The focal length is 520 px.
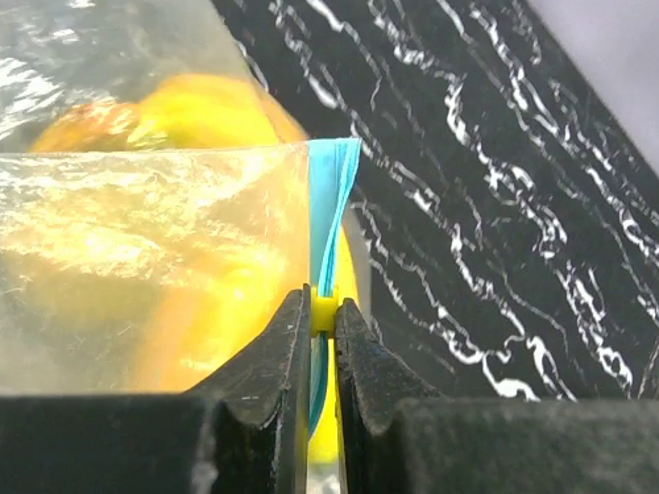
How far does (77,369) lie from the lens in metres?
0.196

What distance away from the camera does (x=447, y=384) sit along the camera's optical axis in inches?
12.58

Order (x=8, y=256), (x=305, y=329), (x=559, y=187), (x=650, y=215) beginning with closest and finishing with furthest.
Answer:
(x=305, y=329) → (x=8, y=256) → (x=559, y=187) → (x=650, y=215)

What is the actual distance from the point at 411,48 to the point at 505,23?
15.8 cm

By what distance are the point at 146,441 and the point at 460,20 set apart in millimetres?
511

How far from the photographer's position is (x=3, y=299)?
0.634ft

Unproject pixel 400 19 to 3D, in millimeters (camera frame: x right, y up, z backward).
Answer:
(59, 189, -426)

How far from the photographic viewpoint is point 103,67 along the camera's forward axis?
270 millimetres

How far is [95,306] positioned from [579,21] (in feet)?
1.993

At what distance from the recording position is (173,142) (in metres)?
0.233

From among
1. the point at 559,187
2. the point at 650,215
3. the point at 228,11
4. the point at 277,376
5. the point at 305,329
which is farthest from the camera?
the point at 650,215

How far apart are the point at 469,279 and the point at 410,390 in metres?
0.294

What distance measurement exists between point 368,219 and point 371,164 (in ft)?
0.140

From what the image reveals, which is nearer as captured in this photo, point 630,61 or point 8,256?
point 8,256

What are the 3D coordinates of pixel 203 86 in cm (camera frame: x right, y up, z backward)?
(-6.1, 7.8, -24.9)

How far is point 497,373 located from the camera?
0.345 meters

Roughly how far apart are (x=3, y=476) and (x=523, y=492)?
31 millimetres

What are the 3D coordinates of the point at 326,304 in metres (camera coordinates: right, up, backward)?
(-0.001, -0.015, -0.136)

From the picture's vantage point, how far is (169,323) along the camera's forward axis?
0.197 m

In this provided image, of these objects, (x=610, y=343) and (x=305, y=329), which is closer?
(x=305, y=329)

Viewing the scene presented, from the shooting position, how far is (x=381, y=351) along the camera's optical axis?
0.101 metres

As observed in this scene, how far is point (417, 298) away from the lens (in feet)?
1.087

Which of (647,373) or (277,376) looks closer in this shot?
(277,376)
